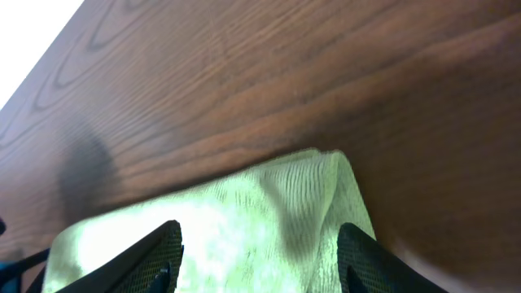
* **the light green cloth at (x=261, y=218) depth (from camera) (cm):** 14
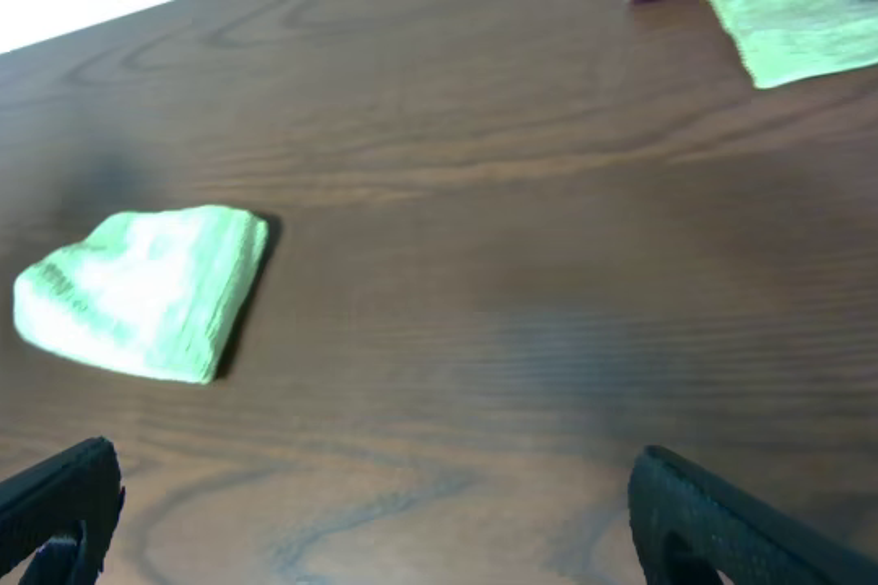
* **the light green cloth at (x=126, y=303) depth (from camera) (cm):** 34
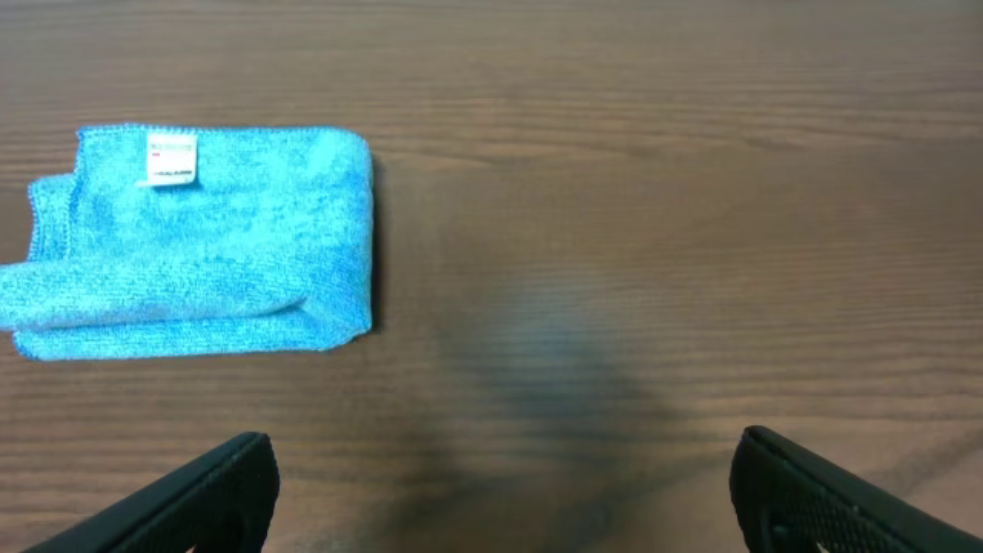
* **the small white label depth (from camera) (cm):** 25
